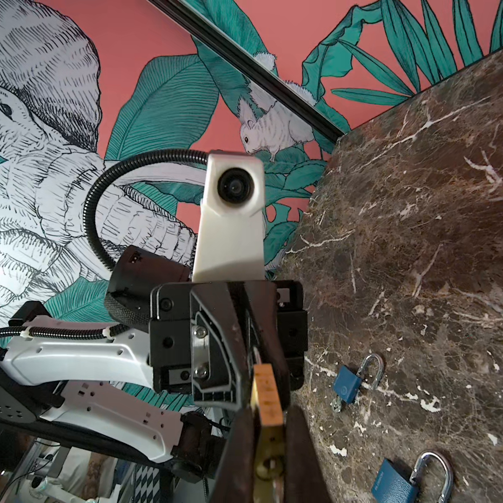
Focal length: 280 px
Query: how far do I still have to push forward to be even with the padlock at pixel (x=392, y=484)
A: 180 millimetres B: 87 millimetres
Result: B: 87 millimetres
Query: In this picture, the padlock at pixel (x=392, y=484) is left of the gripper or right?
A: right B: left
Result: A: right
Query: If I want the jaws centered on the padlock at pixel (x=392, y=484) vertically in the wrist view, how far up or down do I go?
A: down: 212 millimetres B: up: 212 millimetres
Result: A: down: 212 millimetres
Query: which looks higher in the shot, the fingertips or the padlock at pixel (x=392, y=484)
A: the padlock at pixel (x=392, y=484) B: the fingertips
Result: B: the fingertips
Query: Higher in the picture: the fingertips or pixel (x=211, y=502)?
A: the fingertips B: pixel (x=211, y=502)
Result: A: the fingertips
